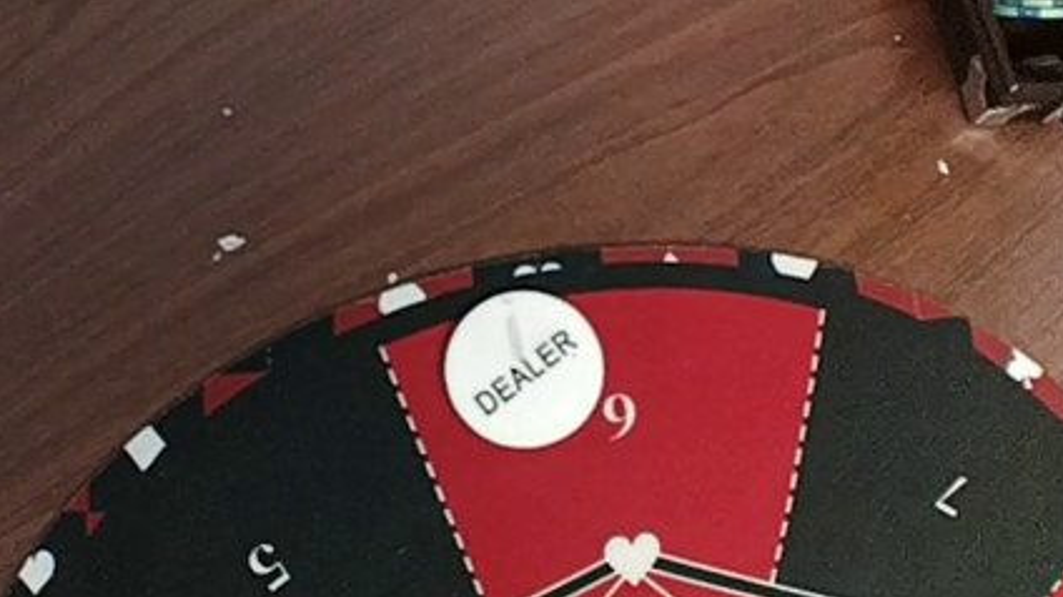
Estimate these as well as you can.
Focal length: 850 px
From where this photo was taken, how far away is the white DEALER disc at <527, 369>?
25.0 centimetres
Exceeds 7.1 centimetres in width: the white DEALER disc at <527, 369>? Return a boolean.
false
